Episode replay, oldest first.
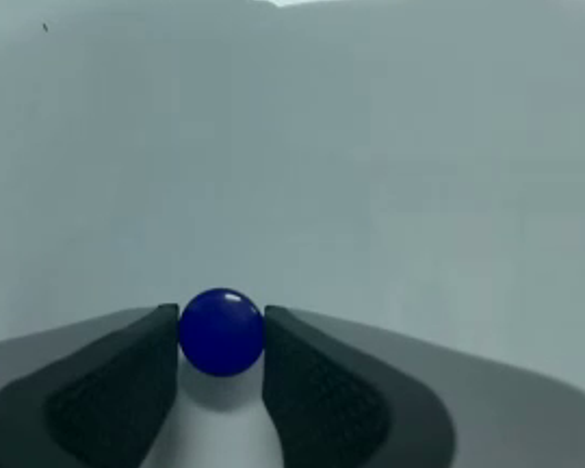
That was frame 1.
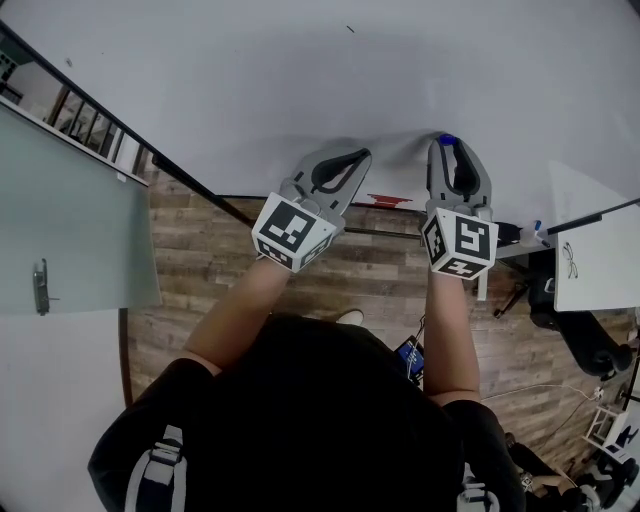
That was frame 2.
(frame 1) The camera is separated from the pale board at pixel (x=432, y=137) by 13.9 cm.
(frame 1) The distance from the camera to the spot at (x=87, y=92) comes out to 15.6 cm.
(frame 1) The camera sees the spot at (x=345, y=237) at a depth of 13.8 cm.
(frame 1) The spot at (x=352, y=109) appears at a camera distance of 14.3 cm.
